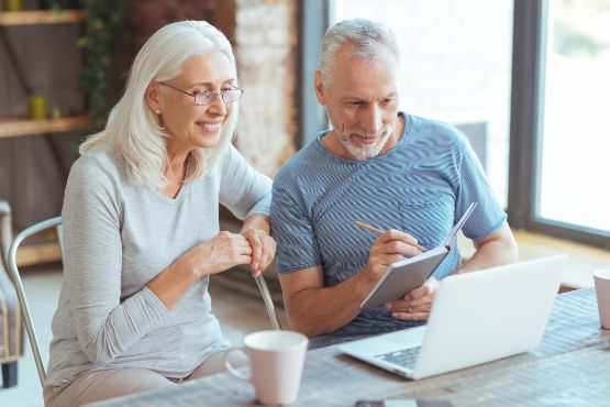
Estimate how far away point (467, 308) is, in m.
1.923
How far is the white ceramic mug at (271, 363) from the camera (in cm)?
179.5
